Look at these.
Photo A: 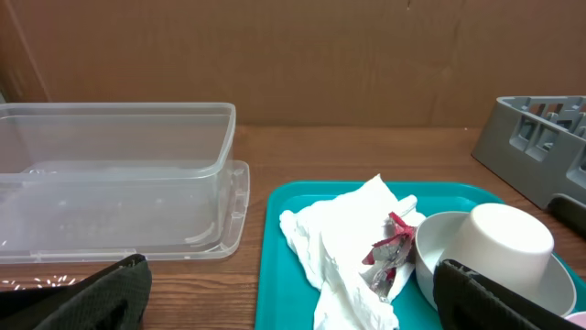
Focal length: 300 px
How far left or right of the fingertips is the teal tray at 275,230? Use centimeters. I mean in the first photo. Left 2.1 cm
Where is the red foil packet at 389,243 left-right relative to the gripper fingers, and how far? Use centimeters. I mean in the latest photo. Right 9.7 cm
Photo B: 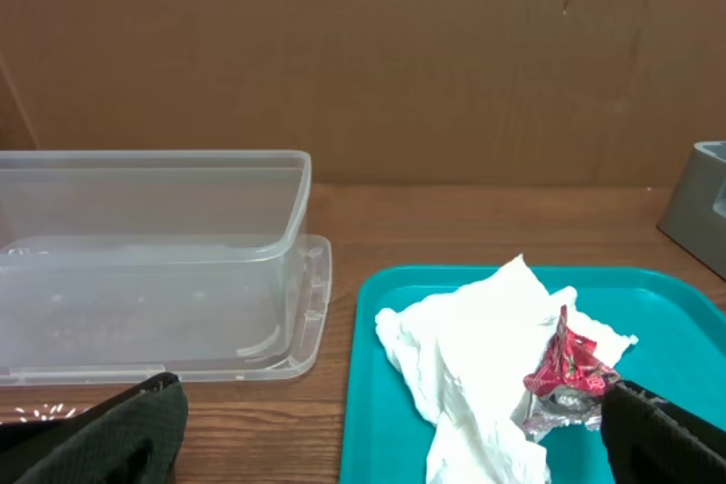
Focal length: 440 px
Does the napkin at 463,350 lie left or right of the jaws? Right
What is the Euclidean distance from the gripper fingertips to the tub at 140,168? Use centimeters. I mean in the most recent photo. 38.6 cm
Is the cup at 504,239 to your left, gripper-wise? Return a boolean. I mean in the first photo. False
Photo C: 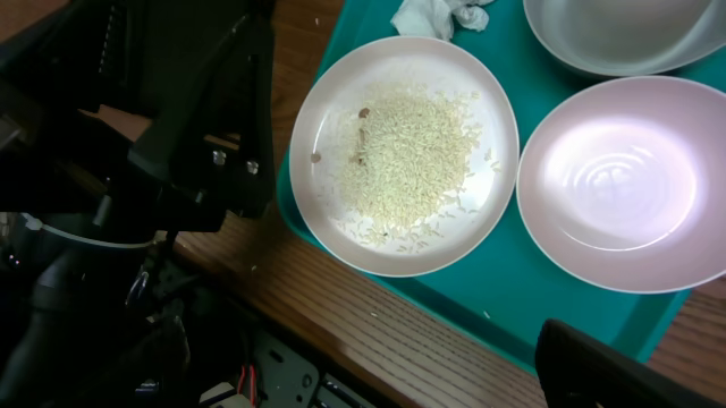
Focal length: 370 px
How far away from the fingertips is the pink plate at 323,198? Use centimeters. 23.8 cm
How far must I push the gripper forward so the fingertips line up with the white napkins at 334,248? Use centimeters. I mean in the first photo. 15.1 cm
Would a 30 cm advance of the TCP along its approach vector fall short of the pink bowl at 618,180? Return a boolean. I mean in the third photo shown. False
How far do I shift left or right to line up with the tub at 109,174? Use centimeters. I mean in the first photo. Left 15.8 cm
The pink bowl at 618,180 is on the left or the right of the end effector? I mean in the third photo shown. Right
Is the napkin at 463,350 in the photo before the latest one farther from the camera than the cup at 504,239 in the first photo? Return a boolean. True
